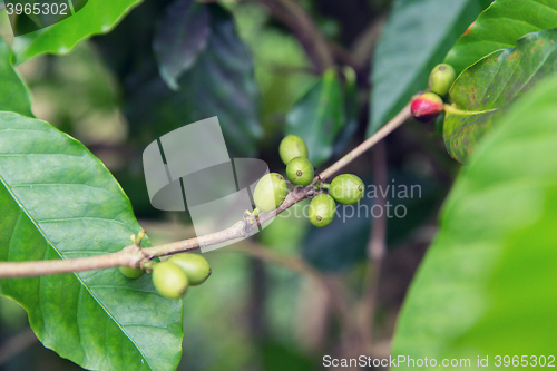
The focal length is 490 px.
[request] Could you estimate how far the green coffee cherry near (193, 267) is from the camera? In mm, please. No need to be exact. Use a full sentence.
[reply] In camera coordinates, the green coffee cherry near (193, 267) has a depth of 147 mm.
[request] Tell me how far into the scene the green leaf near (206, 91) sits, measured from the camera. In mm, please. No need to be exact. Use a full sentence.
[reply] The picture puts the green leaf near (206, 91) at a depth of 283 mm.
[request] Does the twig near (374, 252) sit beyond the 600 mm mark from the camera? Reply YES or NO.
[reply] NO
[request] Estimate the distance between the camera and the coffee cherry cluster near (303, 178). In mm, please. No need to be exact. Use a full sentence.
[reply] The distance between the lens and the coffee cherry cluster near (303, 178) is 159 mm.
[request] The point at (203, 62) vs the point at (1, 168): is the first one farther from the camera? Reply YES or NO.
[reply] YES
